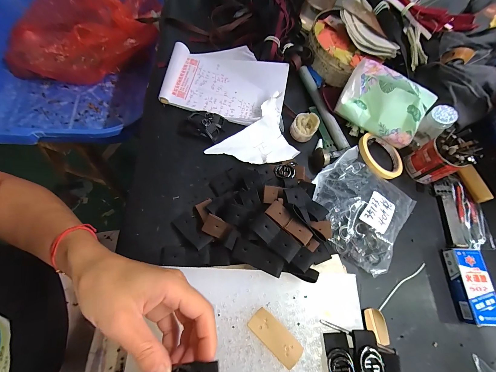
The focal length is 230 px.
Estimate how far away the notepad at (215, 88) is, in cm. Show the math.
Opposite edges: (168, 64), (284, 95)
True span ≈ 22.1 cm
Span in the image = √((284 − 168)² + (95 − 64)²) = 120 px
Distance = focal length × true span ÷ span in the image = 230 × 22.1 ÷ 120 = 42.4 cm
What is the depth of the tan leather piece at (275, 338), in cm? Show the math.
Opposite edges: (254, 313), (298, 361)
True span ≈ 7.1 cm
Span in the image = √((298 − 254)² + (361 − 313)²) = 65 px
Distance = focal length × true span ÷ span in the image = 230 × 7.1 ÷ 65 = 25.1 cm
